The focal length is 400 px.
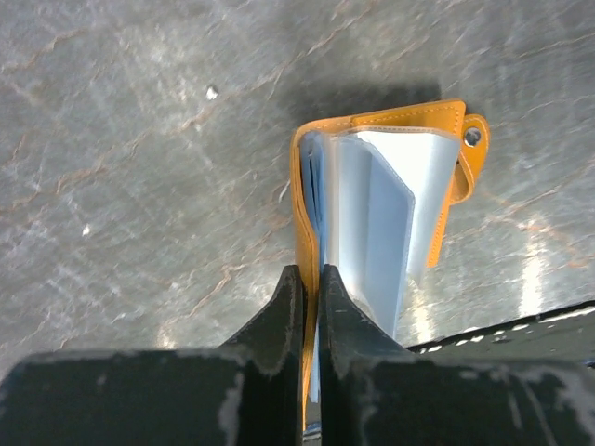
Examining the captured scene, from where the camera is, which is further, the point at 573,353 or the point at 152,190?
the point at 573,353

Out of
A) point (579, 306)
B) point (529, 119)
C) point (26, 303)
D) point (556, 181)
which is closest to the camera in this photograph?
point (529, 119)

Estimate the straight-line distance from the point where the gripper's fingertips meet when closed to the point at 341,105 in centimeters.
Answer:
9.4

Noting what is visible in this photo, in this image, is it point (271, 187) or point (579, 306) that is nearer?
point (271, 187)

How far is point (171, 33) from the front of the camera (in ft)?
0.587

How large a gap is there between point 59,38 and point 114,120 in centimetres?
3.9

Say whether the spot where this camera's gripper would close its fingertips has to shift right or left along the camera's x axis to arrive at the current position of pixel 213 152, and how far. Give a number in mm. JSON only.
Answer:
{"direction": "left", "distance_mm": 49}

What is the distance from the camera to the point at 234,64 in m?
0.187

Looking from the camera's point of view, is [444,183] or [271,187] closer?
[444,183]

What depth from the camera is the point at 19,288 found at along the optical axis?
246 mm

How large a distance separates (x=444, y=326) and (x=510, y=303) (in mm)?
50

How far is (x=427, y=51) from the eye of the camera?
189mm

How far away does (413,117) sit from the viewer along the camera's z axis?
0.178m

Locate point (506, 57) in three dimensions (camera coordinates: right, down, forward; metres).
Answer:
(0.103, -0.082, 0.192)

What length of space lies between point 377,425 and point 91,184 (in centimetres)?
21.9

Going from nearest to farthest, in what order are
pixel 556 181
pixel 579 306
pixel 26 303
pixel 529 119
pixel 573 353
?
pixel 529 119 < pixel 556 181 < pixel 26 303 < pixel 579 306 < pixel 573 353

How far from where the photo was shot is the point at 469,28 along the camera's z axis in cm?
18.4

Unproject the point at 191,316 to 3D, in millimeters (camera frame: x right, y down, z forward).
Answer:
(-69, 61, 266)

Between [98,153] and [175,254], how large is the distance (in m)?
0.069

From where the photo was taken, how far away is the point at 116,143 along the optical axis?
203 mm

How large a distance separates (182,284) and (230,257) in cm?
3.6

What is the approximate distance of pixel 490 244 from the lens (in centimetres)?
25.2

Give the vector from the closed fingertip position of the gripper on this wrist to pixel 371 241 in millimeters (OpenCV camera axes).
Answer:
(24, -12, 10)

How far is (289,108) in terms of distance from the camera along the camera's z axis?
7.84 inches

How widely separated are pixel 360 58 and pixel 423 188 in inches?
2.77

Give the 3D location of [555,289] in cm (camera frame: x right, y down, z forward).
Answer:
(18.5, 4.8, 27.7)

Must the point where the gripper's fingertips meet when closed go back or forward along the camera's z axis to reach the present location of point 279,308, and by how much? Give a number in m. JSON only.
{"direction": "back", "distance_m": 0.049}
